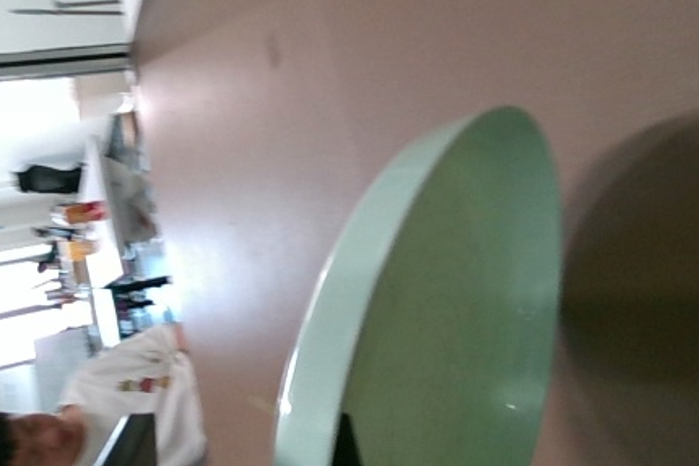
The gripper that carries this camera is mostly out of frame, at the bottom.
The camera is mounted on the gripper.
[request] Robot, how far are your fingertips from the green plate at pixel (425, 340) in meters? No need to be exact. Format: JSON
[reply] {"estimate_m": 0.08}
